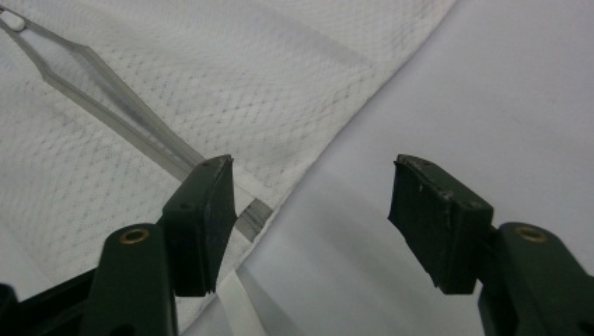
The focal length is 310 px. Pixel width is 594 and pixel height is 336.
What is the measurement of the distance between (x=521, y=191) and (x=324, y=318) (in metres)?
0.107

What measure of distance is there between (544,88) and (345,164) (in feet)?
0.383

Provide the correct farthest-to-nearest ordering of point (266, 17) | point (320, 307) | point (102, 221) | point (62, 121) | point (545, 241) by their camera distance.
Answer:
point (266, 17) → point (62, 121) → point (102, 221) → point (320, 307) → point (545, 241)

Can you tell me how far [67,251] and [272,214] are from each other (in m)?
0.102

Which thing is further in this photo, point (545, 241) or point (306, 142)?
point (306, 142)

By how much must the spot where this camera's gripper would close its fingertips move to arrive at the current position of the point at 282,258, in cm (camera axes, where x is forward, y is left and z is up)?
(2.5, 1.5, -3.4)

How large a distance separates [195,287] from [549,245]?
0.078m

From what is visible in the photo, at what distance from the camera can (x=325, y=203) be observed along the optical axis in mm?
146

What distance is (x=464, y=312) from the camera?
120 millimetres

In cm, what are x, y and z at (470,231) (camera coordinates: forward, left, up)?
(7.1, -4.1, -1.5)

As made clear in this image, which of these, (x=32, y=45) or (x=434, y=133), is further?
(x=32, y=45)

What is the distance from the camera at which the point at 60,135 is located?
0.175 metres

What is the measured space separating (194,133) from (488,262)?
144 mm

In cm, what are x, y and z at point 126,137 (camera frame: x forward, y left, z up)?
(17.0, 9.5, 1.7)

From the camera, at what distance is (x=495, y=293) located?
66 millimetres

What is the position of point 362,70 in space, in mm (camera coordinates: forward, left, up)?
(180, -39, 57)

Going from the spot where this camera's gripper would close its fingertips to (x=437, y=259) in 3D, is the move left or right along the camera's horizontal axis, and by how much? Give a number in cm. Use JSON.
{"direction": "right", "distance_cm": 2.7}

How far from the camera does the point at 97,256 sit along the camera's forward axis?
14.4 cm

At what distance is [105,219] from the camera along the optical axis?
0.500 ft

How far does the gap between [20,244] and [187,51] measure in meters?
0.140

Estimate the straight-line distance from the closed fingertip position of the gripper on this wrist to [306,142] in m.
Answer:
0.051

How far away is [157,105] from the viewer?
6.86 inches

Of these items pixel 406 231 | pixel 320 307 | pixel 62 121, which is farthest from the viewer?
pixel 62 121

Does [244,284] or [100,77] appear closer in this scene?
[244,284]

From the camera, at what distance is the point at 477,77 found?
171 mm

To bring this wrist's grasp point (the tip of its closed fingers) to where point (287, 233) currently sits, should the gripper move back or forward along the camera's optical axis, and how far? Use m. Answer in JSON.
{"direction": "forward", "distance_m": 0.030}

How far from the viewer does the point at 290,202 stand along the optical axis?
0.484 feet
